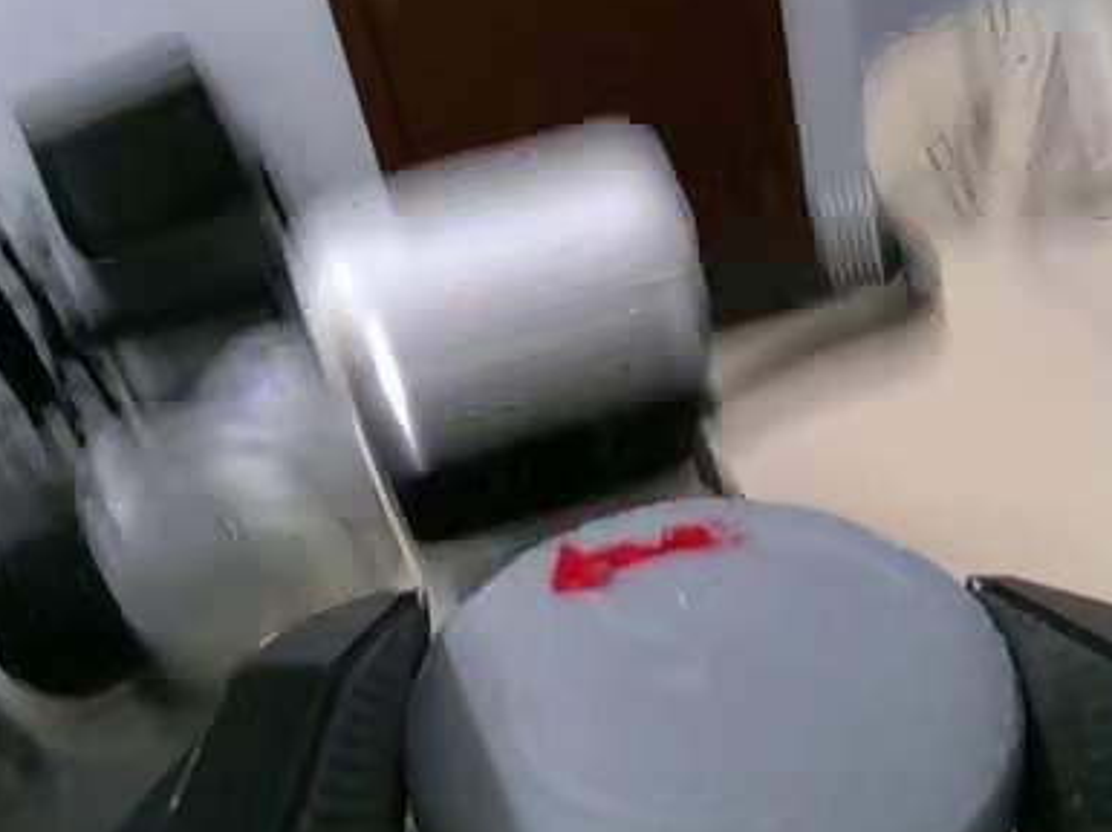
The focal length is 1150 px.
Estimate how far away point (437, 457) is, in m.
0.12
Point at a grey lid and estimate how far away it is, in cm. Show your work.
Position in the image: (717, 778)
Opposite edges: (411, 759), (1018, 759)
Size in the image = 1018 − 411 = 607 px
Physical size ≈ 4.6 cm
Depth = focal length × physical size ÷ size in the image = 1150 × 4.6 ÷ 607 = 8.7 cm
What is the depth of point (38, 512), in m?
0.26
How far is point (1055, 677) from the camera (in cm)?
8.7
